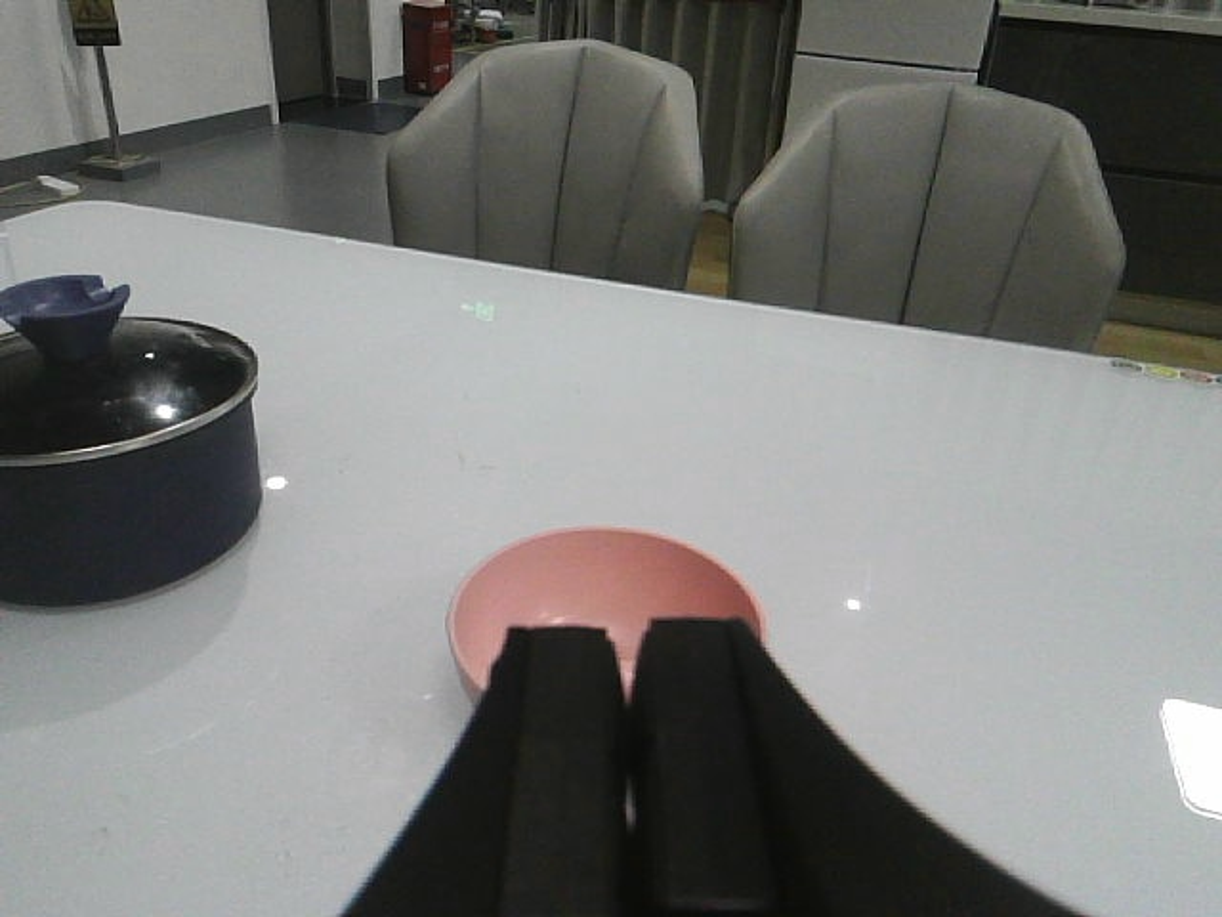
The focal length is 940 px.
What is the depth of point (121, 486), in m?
0.45
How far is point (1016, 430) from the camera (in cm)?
71.5
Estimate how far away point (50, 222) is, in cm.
102.8
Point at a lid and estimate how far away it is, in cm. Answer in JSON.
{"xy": [86, 392], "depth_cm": 47.5}
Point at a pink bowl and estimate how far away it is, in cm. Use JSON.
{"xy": [613, 581], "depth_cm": 46.3}
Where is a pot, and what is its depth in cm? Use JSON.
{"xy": [128, 453], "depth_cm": 44.2}
